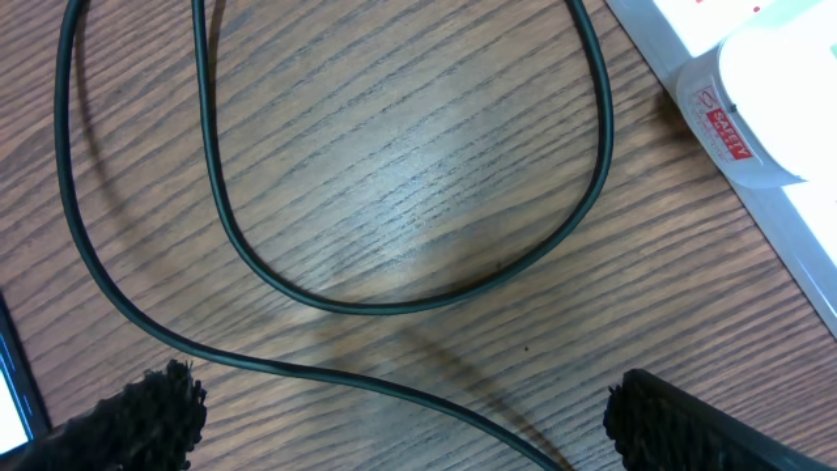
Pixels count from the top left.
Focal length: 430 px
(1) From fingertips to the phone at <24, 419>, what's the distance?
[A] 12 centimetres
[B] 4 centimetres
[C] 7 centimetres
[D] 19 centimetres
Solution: D
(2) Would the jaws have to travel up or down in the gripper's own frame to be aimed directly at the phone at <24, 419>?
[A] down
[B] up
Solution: A
